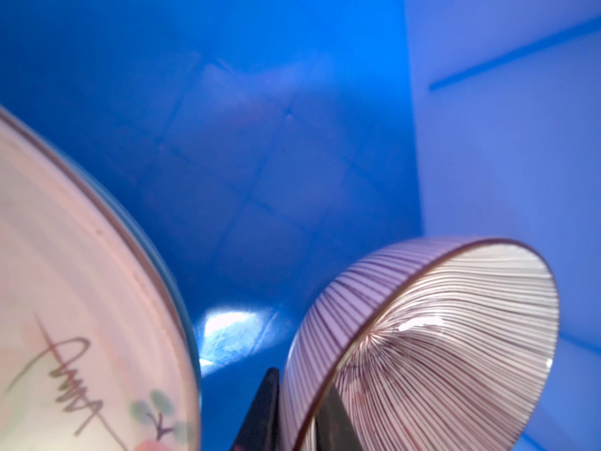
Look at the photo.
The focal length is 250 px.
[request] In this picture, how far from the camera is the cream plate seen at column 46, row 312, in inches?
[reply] 2.6 inches
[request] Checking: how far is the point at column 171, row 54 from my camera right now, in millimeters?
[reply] 91 millimeters
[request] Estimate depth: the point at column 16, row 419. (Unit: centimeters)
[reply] 6.9 centimeters
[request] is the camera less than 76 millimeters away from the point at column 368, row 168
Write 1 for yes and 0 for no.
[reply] 0
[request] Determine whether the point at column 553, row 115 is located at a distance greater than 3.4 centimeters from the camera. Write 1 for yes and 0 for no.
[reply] 1
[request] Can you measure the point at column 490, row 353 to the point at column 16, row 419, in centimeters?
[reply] 17.4 centimeters
